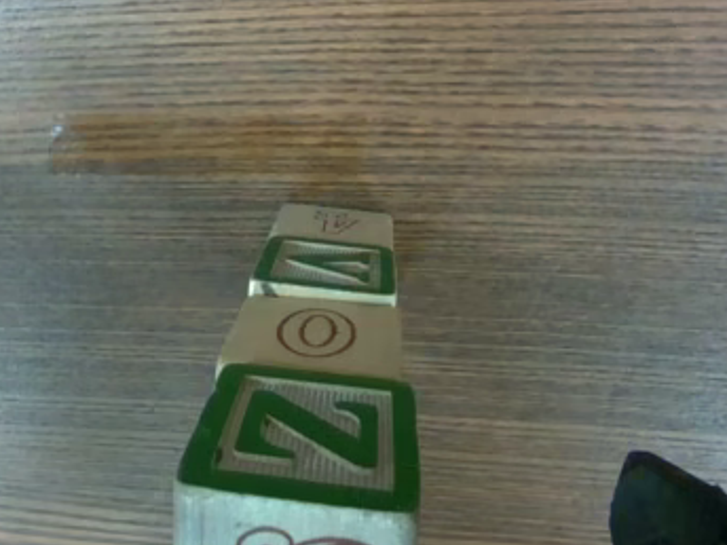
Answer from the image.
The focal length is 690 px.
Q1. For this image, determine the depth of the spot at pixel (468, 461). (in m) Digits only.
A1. 0.224

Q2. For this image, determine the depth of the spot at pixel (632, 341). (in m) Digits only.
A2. 0.206

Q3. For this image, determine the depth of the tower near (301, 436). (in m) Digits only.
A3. 0.093

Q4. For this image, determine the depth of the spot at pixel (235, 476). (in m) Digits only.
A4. 0.084

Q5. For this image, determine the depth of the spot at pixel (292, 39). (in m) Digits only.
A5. 0.177

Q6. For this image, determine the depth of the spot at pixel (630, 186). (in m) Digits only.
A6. 0.190

